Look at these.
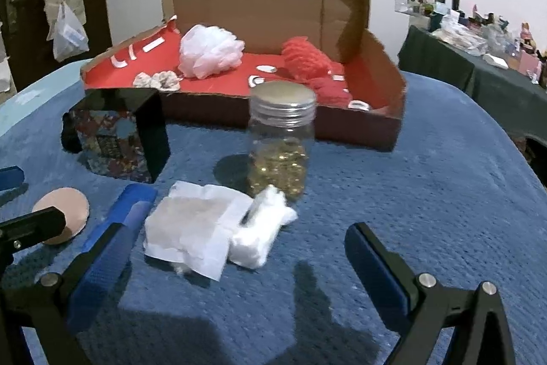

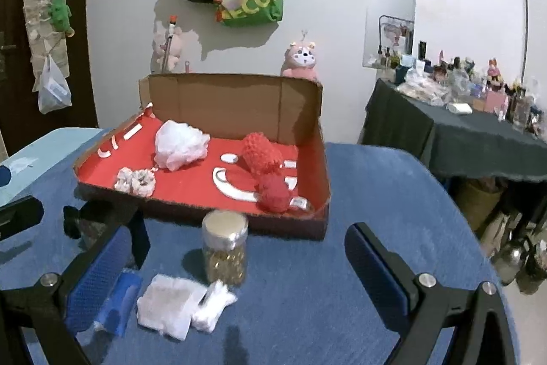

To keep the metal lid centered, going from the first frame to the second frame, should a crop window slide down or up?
down
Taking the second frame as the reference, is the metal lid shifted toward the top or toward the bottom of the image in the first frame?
toward the top
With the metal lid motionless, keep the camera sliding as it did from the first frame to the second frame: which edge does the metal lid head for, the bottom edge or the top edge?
the bottom edge
